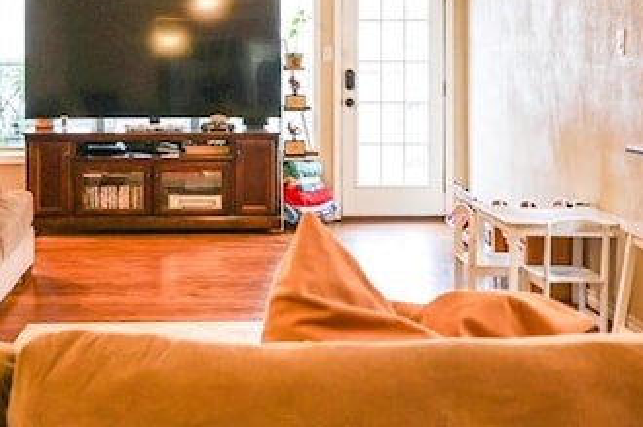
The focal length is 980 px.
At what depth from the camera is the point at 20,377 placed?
41.6 inches

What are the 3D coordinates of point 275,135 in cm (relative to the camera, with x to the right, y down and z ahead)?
(-35, -59, 734)

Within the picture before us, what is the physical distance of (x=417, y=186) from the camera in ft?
26.3

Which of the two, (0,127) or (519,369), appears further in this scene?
(0,127)

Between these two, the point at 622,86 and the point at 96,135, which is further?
the point at 96,135

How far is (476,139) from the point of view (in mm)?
7603

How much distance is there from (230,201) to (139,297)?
229 centimetres

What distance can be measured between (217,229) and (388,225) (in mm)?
1361

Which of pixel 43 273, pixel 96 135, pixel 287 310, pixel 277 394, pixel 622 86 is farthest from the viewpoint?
pixel 96 135

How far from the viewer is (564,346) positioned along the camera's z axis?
3.66ft

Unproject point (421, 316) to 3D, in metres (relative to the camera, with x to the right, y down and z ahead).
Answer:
(0.15, 0.15, 1.45)

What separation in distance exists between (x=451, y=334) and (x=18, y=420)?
605 millimetres

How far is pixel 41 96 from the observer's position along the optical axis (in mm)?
7410

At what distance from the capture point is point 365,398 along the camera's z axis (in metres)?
1.04

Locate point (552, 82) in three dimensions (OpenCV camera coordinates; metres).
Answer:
(1.31, -0.75, 5.69)

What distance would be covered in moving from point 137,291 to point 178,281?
0.33 meters

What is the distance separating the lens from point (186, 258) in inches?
247

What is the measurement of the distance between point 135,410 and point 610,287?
13.7 ft

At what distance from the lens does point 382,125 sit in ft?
26.1

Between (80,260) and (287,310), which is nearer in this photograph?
(287,310)

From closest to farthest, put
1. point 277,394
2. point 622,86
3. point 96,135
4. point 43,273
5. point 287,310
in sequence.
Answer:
point 277,394 < point 287,310 < point 622,86 < point 43,273 < point 96,135

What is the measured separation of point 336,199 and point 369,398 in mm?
6871

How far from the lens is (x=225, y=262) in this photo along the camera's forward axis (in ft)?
20.2
